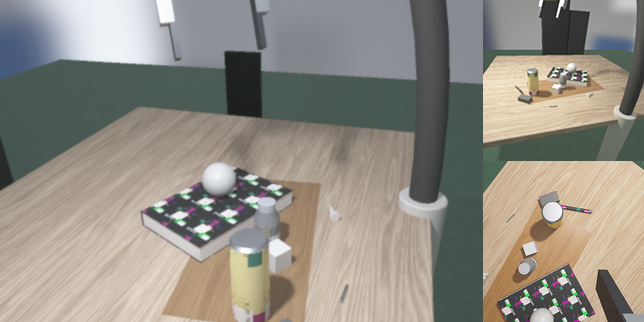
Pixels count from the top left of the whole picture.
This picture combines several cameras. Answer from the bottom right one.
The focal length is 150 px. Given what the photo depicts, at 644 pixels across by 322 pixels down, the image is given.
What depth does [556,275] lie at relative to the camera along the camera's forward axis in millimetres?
441

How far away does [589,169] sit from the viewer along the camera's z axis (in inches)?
18.93

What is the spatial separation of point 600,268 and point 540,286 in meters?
0.20

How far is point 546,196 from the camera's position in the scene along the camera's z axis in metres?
0.45

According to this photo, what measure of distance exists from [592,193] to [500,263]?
0.38m

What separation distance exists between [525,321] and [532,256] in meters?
0.20

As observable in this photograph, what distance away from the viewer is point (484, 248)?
470 millimetres

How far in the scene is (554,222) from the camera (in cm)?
34.4

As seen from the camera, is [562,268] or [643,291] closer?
[562,268]

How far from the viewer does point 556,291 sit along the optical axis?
1.444 ft

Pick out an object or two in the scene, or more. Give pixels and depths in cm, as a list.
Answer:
- can [552,214]: 34.1 cm
- book [549,296]: 43.9 cm
- ball [541,316]: 38.3 cm
- bottle [527,266]: 38.0 cm
- block [530,248]: 43.8 cm
- marker [577,209]: 46.7 cm

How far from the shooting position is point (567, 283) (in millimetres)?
441

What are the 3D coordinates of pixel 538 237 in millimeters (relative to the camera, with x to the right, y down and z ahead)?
(-83, -14, 473)

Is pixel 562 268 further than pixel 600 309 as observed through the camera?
No

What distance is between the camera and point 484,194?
0.47 m

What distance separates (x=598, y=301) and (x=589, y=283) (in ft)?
0.21

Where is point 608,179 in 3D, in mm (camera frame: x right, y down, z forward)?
(145, -203, 482)
